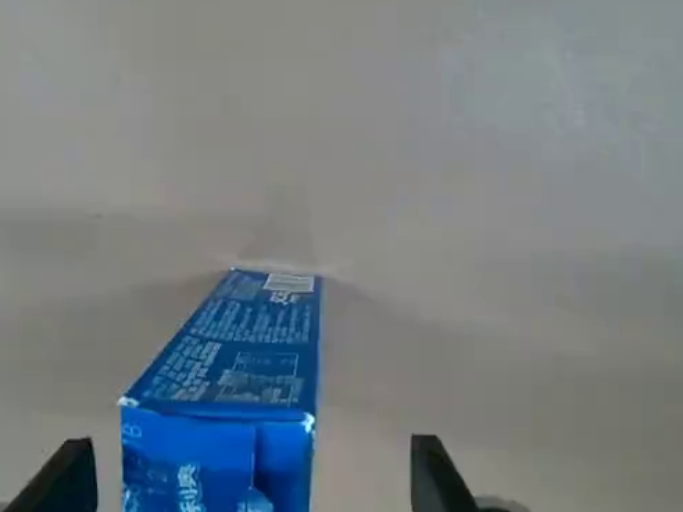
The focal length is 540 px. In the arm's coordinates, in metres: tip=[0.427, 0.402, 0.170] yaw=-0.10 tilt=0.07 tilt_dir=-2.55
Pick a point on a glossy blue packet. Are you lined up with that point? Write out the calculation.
Glossy blue packet: at (217, 484)
Where the gripper would land: (258, 440)
Offset right in the image: about -0.010 m
Offset up in the image: about -0.004 m
Image right, in the arm's axes = (cos(yaw), sin(yaw)) = (cos(-0.10), sin(-0.10)) = (0.995, -0.100)
Image up, in the arm's axes = (-sin(yaw), cos(yaw)) = (0.100, 0.995)
Move = offset right * image right + offset up * image up = -0.010 * (0.995, -0.100) + (-0.004) * (0.100, 0.995) = (-0.010, -0.003) m
Target = tip + move = (0.427, 0.402) + (-0.010, -0.003) = (0.417, 0.399) m
Distance to move = sqrt((-0.010)^2 + (-0.003)^2) = 0.010 m
Lined up (within 0.02 m)? 0.010 < 0.02, so yes
